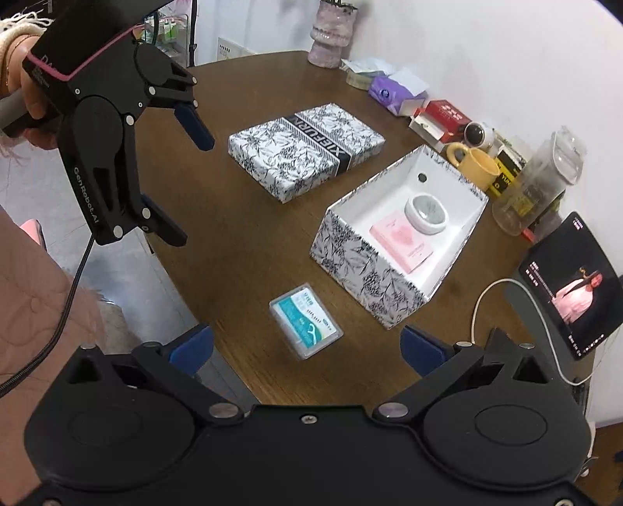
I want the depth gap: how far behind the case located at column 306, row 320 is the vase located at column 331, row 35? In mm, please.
The vase located at column 331, row 35 sits 372mm further back.

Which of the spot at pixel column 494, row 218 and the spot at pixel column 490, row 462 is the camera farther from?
Looks like the spot at pixel column 494, row 218.

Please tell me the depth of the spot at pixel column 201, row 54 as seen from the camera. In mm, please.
Roughly 1417mm.

